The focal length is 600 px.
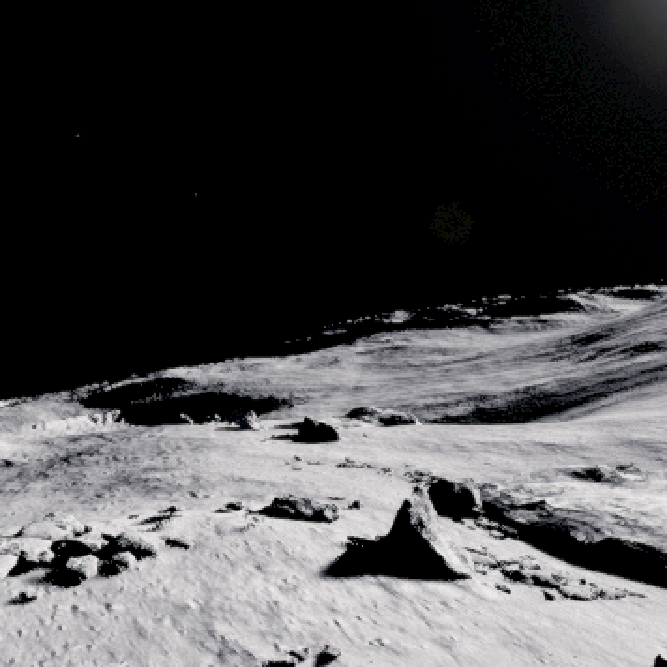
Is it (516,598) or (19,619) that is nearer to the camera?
(19,619)

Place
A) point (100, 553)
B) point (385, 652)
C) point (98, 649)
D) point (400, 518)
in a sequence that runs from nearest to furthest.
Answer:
point (98, 649) < point (385, 652) < point (100, 553) < point (400, 518)

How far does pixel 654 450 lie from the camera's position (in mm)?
59511

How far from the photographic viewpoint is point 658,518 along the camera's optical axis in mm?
31851

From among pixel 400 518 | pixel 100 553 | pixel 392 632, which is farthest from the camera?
pixel 400 518

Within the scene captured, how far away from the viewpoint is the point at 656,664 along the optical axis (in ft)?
53.1

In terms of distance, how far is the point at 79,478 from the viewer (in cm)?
5048

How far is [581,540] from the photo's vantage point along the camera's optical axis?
98.3 ft

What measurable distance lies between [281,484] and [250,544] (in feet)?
60.4

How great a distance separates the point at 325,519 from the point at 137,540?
9.46 metres

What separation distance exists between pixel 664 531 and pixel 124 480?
36.3m

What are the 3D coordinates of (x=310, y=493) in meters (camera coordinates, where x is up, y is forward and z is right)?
(-10.17, 37.61, -1.36)

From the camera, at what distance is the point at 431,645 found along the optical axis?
16.7m

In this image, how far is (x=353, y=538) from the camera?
24236 mm

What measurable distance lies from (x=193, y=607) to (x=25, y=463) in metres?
61.6

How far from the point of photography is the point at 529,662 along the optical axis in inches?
640

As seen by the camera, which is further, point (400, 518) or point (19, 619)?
point (400, 518)

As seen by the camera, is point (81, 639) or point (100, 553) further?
point (100, 553)

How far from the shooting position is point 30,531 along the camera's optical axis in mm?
20514

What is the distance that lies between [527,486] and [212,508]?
920 inches

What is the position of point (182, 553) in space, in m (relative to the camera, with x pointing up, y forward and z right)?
(-7.83, 21.43, -5.22)

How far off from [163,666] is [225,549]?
7.42 metres

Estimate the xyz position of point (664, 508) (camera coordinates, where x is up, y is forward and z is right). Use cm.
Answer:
(-1012, 3339, 1877)
